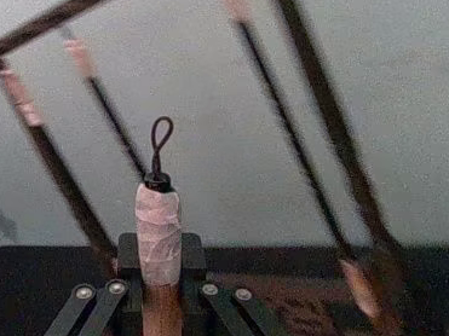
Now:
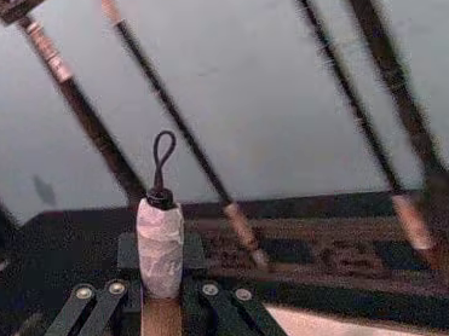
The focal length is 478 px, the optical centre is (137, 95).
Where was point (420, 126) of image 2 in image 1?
[369, 196]
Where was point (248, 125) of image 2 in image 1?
[212, 175]
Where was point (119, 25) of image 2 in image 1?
[91, 80]
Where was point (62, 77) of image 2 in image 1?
[31, 122]
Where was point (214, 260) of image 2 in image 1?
hidden
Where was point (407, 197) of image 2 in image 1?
[355, 263]
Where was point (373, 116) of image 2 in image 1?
[330, 175]
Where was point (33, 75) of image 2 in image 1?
[2, 111]
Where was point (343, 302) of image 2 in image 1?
out of view
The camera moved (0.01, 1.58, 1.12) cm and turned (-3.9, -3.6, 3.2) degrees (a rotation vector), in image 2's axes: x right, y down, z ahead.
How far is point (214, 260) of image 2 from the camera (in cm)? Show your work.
Same point in image 1: hidden, so can't triangulate
Estimated depth ≈ 41.7 cm
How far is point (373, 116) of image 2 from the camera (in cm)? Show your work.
Same point in image 1: (330, 175)
Lens distortion: small
With the camera's turn undone = (330, 175) rotated by (3.9, 3.6, -3.2) degrees = (367, 132)
Shift in y = 132 − 116 = 16 px
Pixels from centre = 132 − 95 = 37 px
Depth = (focal length × move down − pixels from centre × move ahead) ÷ shift = (478 × 1.58 − 37 × 1.12) ÷ 16 = (755.24 − 41.44) ÷ 16 = 713.8 ÷ 16 = 44.6 cm
